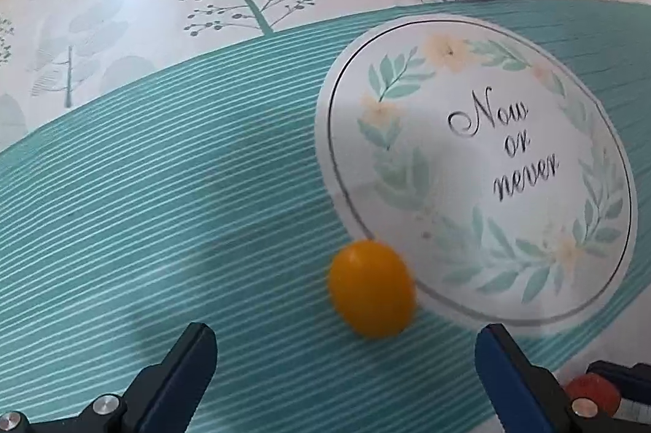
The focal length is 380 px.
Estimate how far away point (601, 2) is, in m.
0.271
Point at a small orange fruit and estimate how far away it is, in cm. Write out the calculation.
Position in the image: (368, 282)
Opposite edges: (346, 246), (396, 333)
Size in the image = √((396 - 346)² + (333 - 246)²) = 100 px
Real size ≈ 3.6 cm
Depth = focal length × real size / size in the image = 380 × 3.6 / 100 = 13.7 cm
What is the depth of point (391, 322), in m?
0.129
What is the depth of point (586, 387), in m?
0.128
